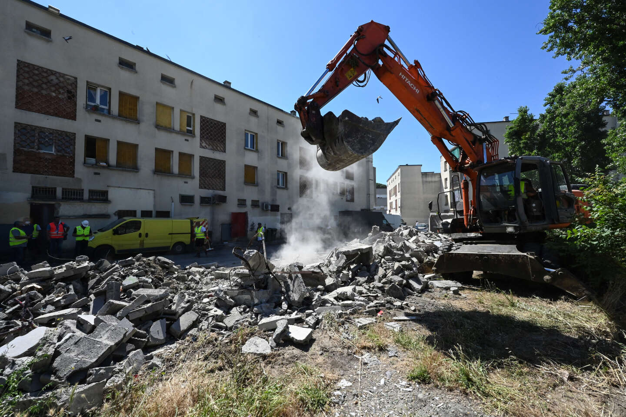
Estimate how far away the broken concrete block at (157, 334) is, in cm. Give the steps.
Endpoints: (159, 319), (156, 345)
Actual size ≈ 36.4 cm
Size in the image = √((159 − 156)² + (345 − 319)²) = 26 px
Focal length ≈ 290 px
Distance = focal length × actual size ÷ size in the image = 290 × 36.4 ÷ 26 = 406.0 cm
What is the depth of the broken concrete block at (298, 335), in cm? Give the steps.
Endpoints: (286, 332), (311, 337)
Actual size ≈ 35.4 cm
Size in the image = √((311 − 286)² + (337 − 332)²) = 25 px
Distance = focal length × actual size ÷ size in the image = 290 × 35.4 ÷ 25 = 410.6 cm
